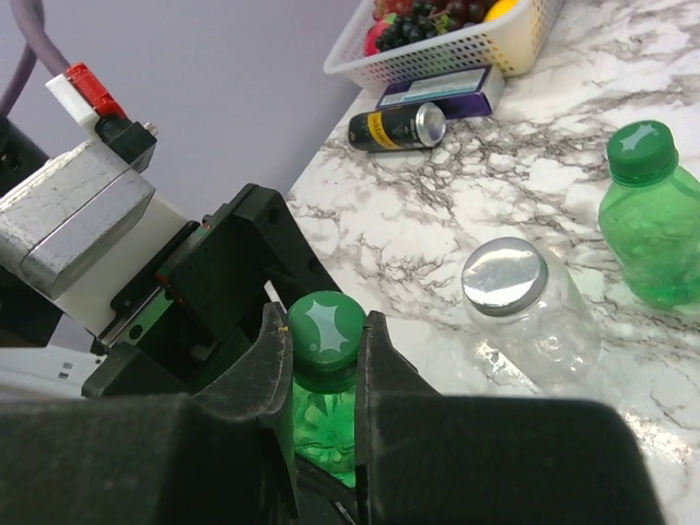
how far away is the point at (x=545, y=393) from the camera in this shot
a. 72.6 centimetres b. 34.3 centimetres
b
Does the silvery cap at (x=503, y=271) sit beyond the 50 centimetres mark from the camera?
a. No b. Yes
a
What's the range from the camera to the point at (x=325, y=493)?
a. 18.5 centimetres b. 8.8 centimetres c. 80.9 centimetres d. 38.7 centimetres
a
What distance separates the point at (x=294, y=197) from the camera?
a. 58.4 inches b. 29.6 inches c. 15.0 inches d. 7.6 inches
b
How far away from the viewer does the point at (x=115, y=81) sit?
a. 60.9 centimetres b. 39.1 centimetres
a
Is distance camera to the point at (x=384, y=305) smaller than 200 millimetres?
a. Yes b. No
b
